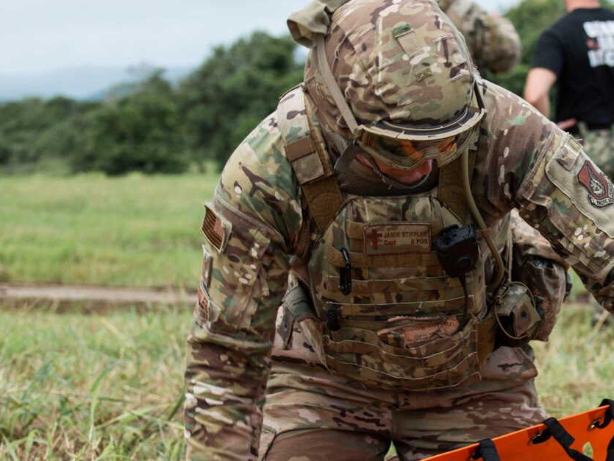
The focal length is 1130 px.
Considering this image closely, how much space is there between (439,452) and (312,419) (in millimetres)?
431

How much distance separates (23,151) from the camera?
49510 millimetres

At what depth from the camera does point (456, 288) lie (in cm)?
325

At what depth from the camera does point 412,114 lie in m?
2.74

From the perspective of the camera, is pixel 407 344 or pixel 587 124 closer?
pixel 407 344

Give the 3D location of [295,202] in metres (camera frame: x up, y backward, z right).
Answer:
(0.07, -3.12, -0.03)

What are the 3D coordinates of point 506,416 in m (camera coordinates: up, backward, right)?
(-0.61, -3.67, 0.66)

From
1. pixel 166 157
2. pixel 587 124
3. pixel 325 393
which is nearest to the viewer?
pixel 325 393

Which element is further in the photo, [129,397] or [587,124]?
[587,124]

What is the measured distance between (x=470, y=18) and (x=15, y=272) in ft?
20.7

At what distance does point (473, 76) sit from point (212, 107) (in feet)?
132

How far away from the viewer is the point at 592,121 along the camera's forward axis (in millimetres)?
6774

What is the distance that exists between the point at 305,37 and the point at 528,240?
3.51 ft

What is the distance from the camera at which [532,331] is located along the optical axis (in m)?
3.51

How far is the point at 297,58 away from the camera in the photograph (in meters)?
45.3

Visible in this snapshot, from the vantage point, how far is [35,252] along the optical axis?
39.5ft

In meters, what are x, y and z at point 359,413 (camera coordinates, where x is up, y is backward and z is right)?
(-0.59, -3.65, 0.17)

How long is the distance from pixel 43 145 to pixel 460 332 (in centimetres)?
4766

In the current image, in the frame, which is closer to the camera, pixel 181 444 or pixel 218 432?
pixel 218 432

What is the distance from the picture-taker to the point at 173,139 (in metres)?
38.8

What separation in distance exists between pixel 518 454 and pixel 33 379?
2201mm

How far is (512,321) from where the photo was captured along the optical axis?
3.47 meters

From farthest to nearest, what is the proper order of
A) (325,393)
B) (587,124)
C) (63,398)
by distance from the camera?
(587,124), (63,398), (325,393)
